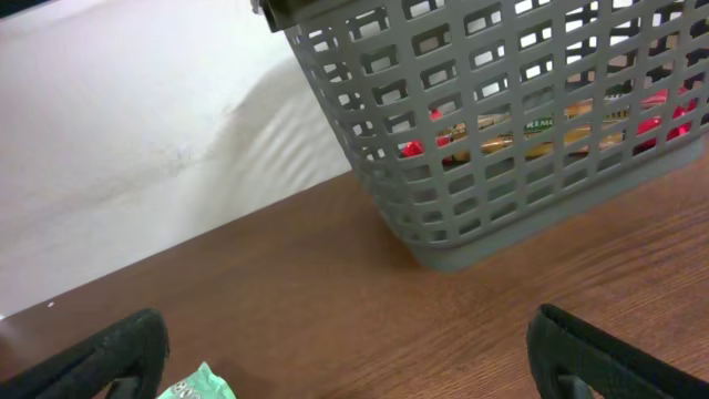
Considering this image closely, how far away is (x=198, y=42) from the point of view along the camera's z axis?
0.505 meters

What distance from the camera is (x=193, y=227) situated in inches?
24.08

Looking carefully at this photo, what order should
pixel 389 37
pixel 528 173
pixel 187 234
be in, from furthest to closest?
pixel 187 234, pixel 528 173, pixel 389 37

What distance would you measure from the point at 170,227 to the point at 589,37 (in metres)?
0.615

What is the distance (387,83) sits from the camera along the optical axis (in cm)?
22.9

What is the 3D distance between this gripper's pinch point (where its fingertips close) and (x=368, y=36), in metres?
0.183

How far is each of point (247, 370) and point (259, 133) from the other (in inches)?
14.21

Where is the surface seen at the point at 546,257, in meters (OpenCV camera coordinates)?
(0.172, 0.052, 0.323)

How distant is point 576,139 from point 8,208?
0.752 meters

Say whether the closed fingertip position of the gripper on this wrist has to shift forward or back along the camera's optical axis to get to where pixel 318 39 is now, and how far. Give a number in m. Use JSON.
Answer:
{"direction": "forward", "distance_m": 0.134}

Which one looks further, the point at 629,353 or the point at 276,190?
the point at 276,190

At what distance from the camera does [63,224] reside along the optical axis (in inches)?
22.20

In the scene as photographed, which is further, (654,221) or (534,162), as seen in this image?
(654,221)

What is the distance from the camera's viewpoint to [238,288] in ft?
1.466

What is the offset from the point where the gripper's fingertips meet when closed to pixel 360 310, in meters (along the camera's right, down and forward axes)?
(0.005, 0.072, 0.249)

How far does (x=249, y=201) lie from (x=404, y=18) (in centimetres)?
46.7

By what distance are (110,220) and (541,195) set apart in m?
0.621

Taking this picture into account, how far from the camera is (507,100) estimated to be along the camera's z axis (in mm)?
251

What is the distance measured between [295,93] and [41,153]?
378 millimetres

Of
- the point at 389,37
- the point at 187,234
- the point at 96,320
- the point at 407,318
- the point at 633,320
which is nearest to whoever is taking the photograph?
the point at 389,37

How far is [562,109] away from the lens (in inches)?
10.73

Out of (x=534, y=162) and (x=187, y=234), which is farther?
(x=187, y=234)

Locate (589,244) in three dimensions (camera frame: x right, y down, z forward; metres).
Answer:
(0.209, 0.039, 0.319)

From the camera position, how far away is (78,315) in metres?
0.528

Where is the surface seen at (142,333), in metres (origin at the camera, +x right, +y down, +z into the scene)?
(-0.050, 0.031, 0.084)

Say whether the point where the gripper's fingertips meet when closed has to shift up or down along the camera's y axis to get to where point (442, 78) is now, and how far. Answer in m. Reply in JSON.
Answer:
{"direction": "up", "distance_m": 0.115}

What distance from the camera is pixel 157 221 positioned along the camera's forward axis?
0.594 metres
